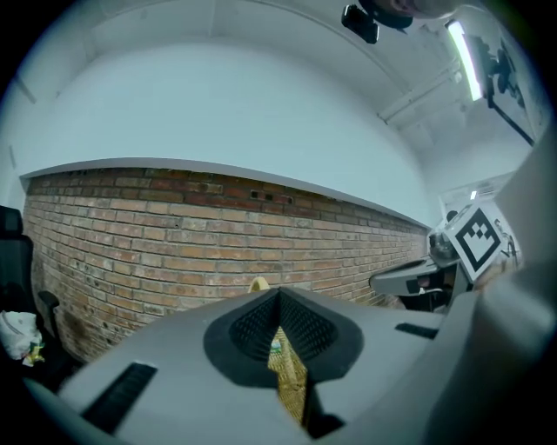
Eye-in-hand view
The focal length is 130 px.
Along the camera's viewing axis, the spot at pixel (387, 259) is 101.6 centimeters out.
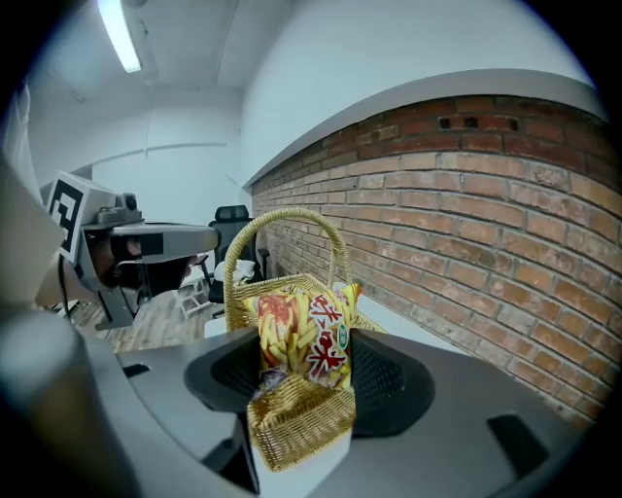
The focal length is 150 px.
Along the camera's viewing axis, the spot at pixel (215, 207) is 190.8 centimeters out.
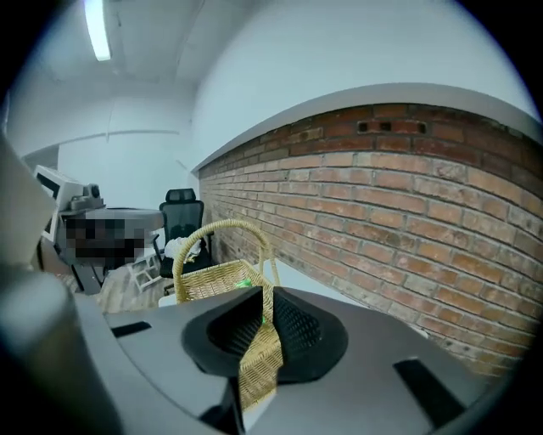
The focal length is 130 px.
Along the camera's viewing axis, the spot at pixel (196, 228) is 138.5 centimeters out.
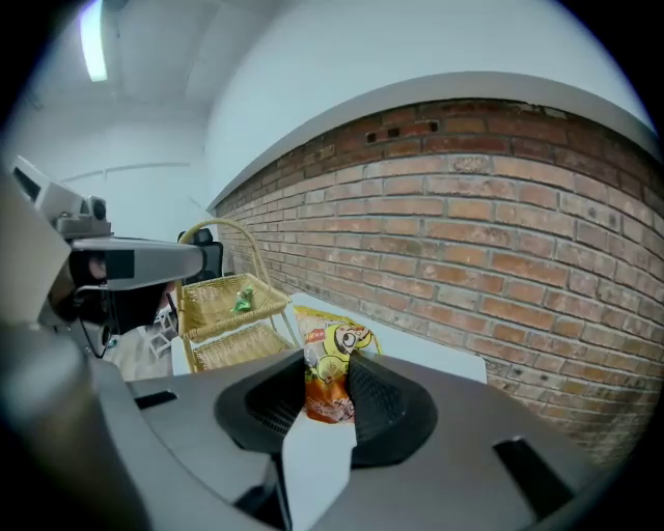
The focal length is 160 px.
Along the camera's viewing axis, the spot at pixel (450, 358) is 34.9 centimeters out.
